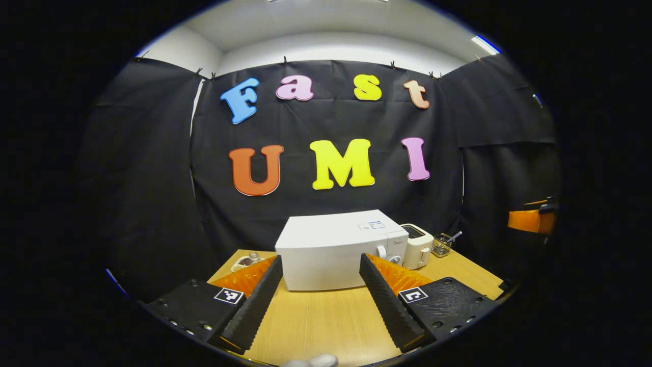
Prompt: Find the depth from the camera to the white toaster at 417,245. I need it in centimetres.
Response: 46.9 cm

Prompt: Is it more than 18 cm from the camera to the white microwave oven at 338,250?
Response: yep

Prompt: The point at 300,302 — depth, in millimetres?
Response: 400 mm

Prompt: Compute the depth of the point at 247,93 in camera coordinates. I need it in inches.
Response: 29.4 in

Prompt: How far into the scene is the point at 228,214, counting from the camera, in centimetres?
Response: 76.0 cm

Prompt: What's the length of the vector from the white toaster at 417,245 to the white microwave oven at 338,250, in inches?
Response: 11.6 in

